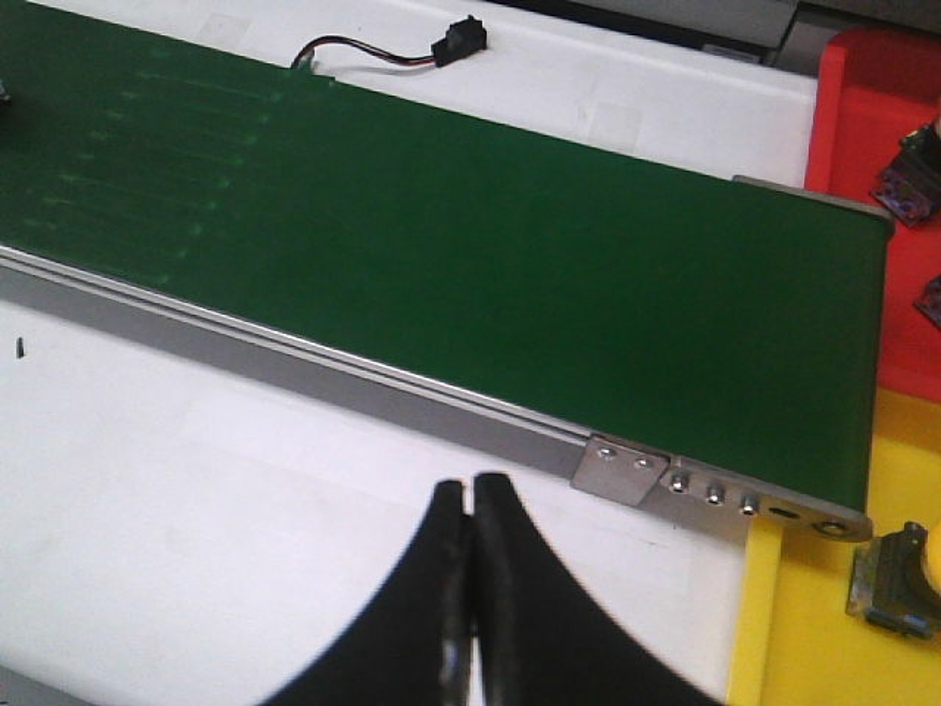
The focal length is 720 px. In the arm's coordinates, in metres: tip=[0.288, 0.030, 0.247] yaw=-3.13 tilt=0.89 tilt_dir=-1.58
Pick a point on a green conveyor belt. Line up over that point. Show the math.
Green conveyor belt: pixel (681, 312)
Spot straight below the gripper: (473, 663)
Gap right in the image ≈ 0.097 m
Gap up in the image ≈ 0.142 m
Image right, in the arm's axes = (cos(yaw), sin(yaw)) = (cos(-3.13), sin(-3.13)) = (-1.000, -0.012)
Image up, in the arm's axes = (-sin(yaw), cos(yaw)) = (0.012, -1.000)
Move = gap right × image right + gap up × image up = 0.097 × (-1.000, -0.012) + 0.142 × (0.012, -1.000) = (-0.095, -0.143) m
Target = tip + move = (0.288, 0.030) + (-0.095, -0.143) = (0.193, -0.113) m
Distance to move = √((-0.095)² + (-0.143)²) = 0.172 m
Lined up before moving (within 0.02 m)? 0.172 ≥ 0.02, so no
